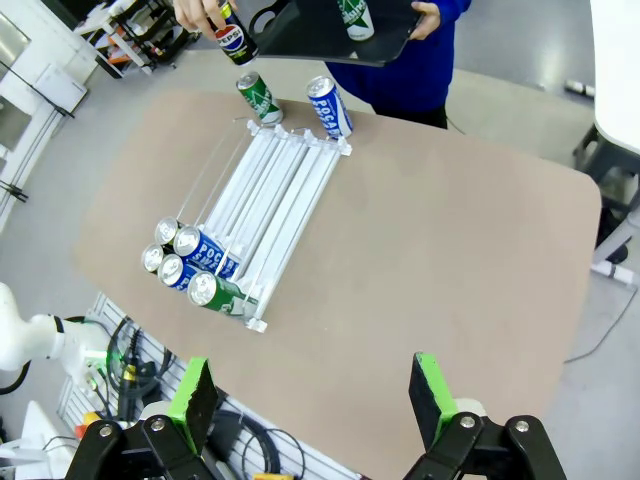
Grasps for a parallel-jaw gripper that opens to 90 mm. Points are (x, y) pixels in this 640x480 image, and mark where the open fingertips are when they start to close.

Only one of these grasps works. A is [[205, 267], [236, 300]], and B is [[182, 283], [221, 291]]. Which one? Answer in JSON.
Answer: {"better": "A", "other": "finger_hits_object"}

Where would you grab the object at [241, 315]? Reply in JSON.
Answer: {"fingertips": [[211, 315], [216, 270]]}

